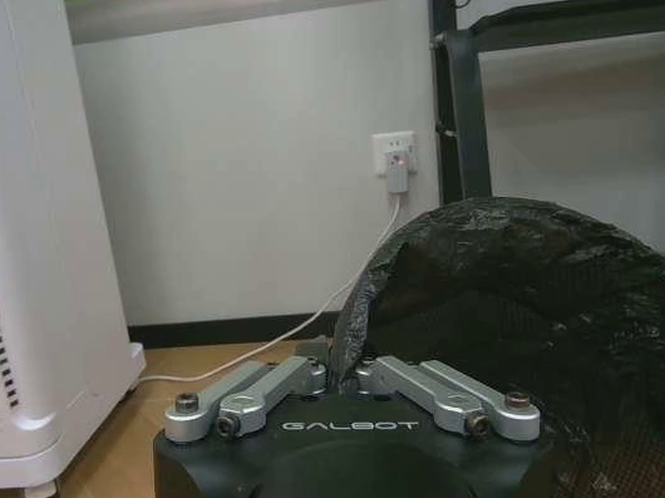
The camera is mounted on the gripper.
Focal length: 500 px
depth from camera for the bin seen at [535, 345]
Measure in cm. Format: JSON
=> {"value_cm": 27.1}
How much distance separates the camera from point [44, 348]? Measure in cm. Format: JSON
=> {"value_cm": 61.0}
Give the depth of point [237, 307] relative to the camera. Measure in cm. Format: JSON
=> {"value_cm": 110.1}
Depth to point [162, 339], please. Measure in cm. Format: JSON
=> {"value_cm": 111.7}
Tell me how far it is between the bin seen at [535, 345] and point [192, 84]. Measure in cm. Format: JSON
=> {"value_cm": 90.4}
